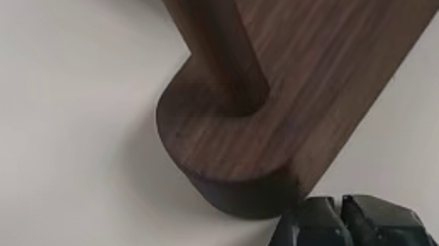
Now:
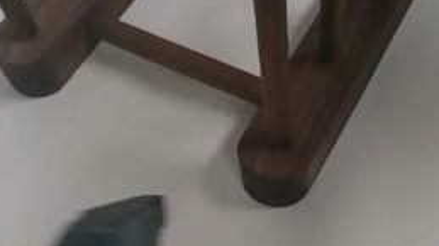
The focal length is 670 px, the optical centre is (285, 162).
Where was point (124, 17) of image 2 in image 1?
out of view
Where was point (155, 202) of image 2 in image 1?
on the gripper
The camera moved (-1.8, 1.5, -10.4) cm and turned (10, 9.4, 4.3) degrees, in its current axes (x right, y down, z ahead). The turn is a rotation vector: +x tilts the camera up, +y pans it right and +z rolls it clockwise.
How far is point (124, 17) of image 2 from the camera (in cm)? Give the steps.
Match in image 1: out of view, so can't triangulate
Estimated depth ≈ 24.5 cm
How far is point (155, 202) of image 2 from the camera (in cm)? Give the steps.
Match in image 1: it moves with the camera, so can't triangulate
Estimated depth ≈ 11.0 cm
